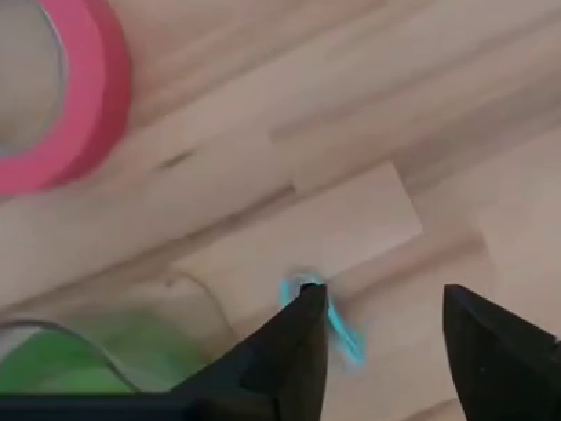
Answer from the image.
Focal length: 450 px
1. How much farther forward along the gripper's axis is the pink-red tape roll at column 6, row 80 than the fingertips in centimetres? Digits only.
14.3
2. How much farther forward along the gripper's axis is the remover at column 341, row 333 than the fingertips in centimetres? Digits only.
11.2
3. So is the pink-red tape roll at column 6, row 80 left of the fingers, or right of them?
left
4. Side of the remover at column 341, row 333 with respect to the end effector: left or right?
left
5. how much up/down does the arm need to go, in the end effector's frame, to face the pink-red tape roll at column 6, row 80 straight on
Use centimetres. Digits only. Use signs: + is up.
5.0
